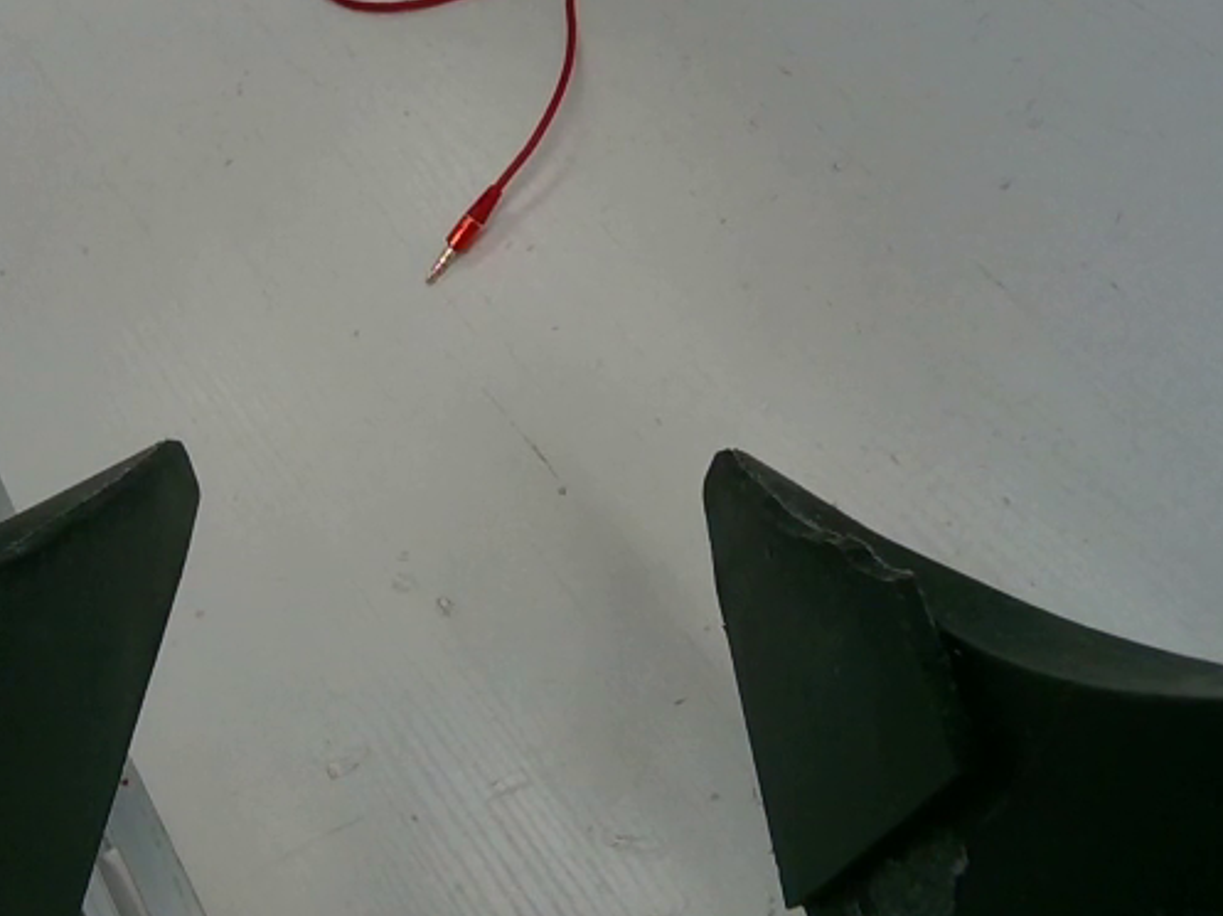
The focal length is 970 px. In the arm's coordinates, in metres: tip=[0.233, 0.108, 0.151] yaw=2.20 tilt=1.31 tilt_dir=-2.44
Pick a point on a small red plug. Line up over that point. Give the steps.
Small red plug: at (468, 232)
Where the gripper would land: (586, 615)
Gap right in the image ≈ -0.035 m
Gap up in the image ≈ 0.126 m
Image right, in the arm's axes = (cos(yaw), sin(yaw)) = (cos(2.20), sin(2.20)) = (-0.589, 0.808)
Image up, in the arm's axes = (-sin(yaw), cos(yaw)) = (-0.808, -0.589)
Move = gap right × image right + gap up × image up = -0.035 × (-0.589, 0.808) + 0.126 × (-0.808, -0.589) = (-0.081, -0.102) m
New position = tip + move = (0.233, 0.108) + (-0.081, -0.102) = (0.152, 0.006) m
Length of the move = √((-0.081)² + (-0.102)²) = 0.130 m
Lined up to begin with (within 0.02 m)? 0.130 ≥ 0.02, so no
